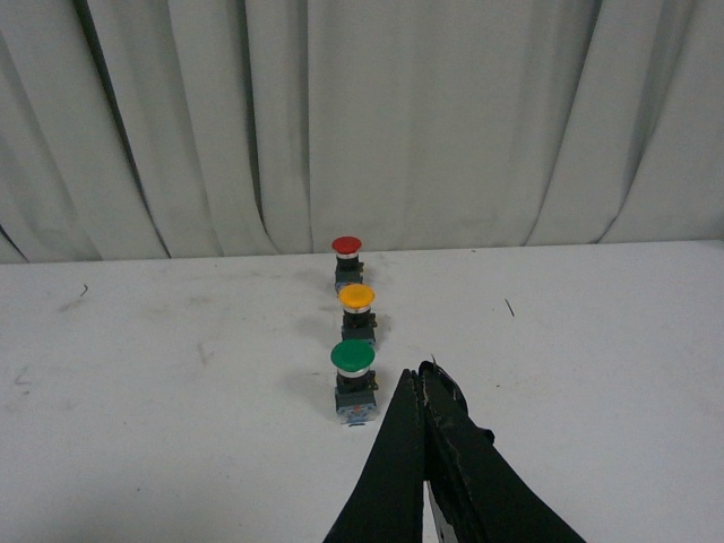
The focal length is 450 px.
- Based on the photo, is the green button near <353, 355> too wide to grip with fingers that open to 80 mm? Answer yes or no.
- no
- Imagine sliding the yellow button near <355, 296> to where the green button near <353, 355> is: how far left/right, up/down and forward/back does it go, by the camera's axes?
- left: 1 mm; down: 48 mm; back: 78 mm
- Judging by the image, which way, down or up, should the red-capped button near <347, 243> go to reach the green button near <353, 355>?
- down
